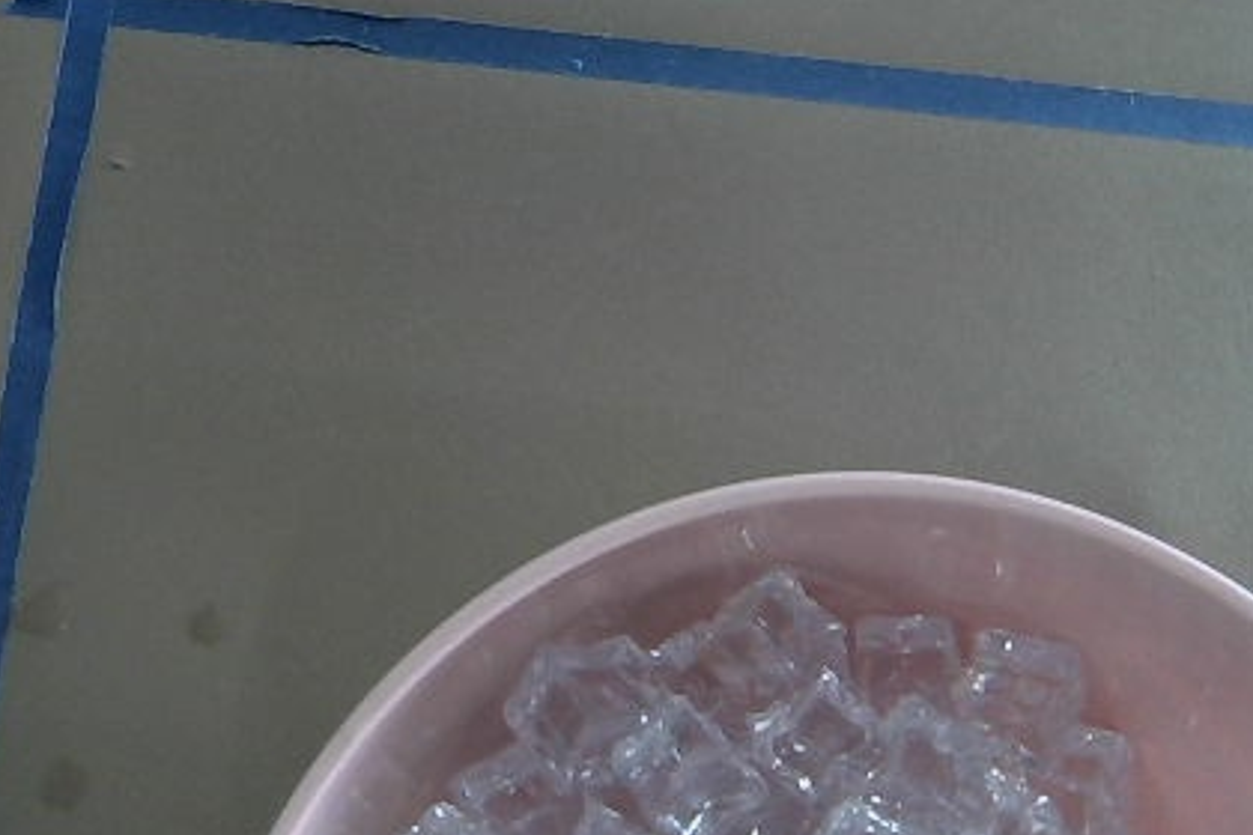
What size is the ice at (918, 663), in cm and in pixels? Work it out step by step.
True size ≈ 1.9 cm
Edge pixels: (854, 663), (956, 663)
Size in pixels = 956 − 854 = 102 px
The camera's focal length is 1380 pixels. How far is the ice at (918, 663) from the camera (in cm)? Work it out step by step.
Depth = focal length × true size ÷ size in pixels = 1380 × 1.9 ÷ 102 = 25.7 cm
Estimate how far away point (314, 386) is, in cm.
31.1
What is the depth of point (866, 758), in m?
0.26
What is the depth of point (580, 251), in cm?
31.6
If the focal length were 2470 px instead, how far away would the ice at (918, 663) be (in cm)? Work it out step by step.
Depth = focal length × true size ÷ size in pixels = 2470 × 1.9 ÷ 102 = 46.0 cm
